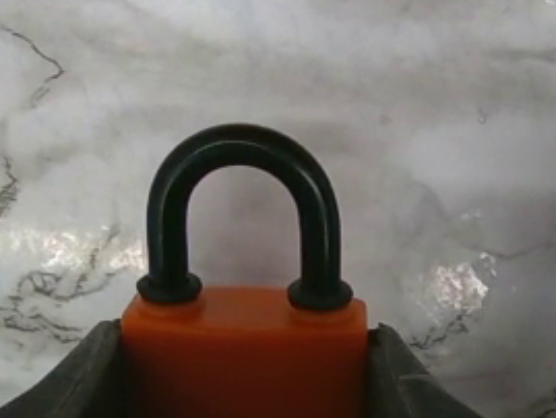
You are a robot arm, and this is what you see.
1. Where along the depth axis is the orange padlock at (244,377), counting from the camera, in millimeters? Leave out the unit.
131
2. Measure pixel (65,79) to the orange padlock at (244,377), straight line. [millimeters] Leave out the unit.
77
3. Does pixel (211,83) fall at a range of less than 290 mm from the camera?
Yes
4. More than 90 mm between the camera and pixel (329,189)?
Yes
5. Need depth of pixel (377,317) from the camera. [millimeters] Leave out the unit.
179
